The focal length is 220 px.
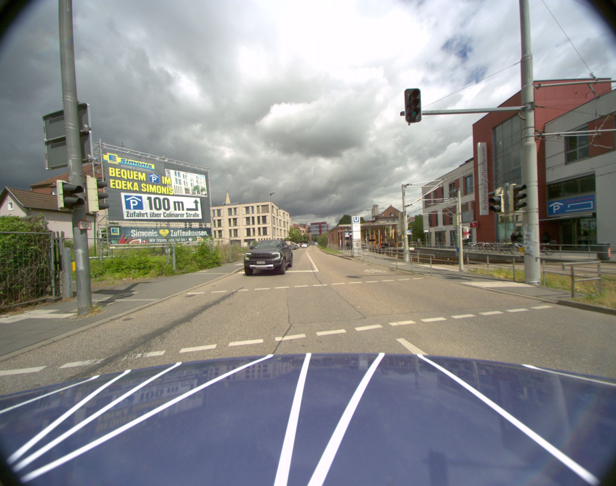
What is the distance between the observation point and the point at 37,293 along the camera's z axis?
20.1 ft

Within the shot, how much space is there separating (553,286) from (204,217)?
736 inches

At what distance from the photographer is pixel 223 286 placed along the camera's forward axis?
894 centimetres

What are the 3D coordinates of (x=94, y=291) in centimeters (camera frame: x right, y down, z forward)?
(-813, 175, 819)

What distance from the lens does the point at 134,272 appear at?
36.8 feet

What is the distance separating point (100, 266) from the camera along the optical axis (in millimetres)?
11456

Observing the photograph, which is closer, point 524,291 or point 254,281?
point 524,291

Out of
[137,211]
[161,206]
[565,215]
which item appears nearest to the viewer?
[137,211]

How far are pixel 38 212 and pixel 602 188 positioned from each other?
45.2m

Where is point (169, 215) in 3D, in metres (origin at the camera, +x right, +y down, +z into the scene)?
(-9.39, -2.03, 14.56)

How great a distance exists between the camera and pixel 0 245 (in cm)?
527

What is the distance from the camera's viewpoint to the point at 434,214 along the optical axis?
4111 centimetres

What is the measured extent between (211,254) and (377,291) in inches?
434

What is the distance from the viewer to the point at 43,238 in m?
5.98

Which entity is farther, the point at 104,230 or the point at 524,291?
the point at 104,230

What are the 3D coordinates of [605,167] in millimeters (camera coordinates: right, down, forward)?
(22993, -6069, 16771)

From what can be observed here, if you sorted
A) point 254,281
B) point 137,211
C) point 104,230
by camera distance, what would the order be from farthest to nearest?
point 104,230, point 137,211, point 254,281

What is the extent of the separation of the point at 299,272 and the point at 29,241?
9708mm

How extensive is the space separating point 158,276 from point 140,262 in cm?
135

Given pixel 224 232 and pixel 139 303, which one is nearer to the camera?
pixel 139 303

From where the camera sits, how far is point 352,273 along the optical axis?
459 inches

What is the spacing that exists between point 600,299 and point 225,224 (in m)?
71.4

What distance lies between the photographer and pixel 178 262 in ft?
38.7
